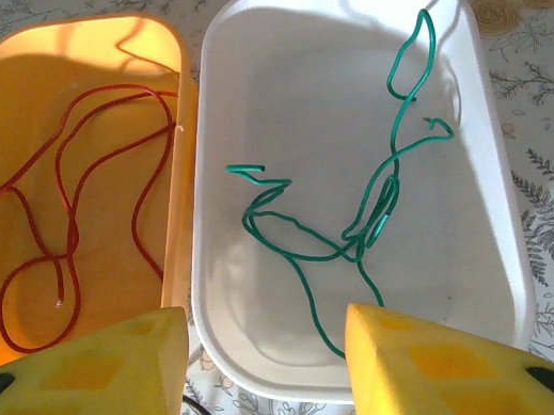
Q1. to reach the white tray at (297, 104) do the jaws go right? Answer yes or no.
A1. Yes.

Q2. to reach the orange bin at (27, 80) do the jaws go right? Answer yes or no.
A2. No.

Q3. What's the depth to the white tray? (in millimetres) Roughly is fine. Use a full sentence.
A3. From where the picture was taken, the white tray is about 308 millimeters away.

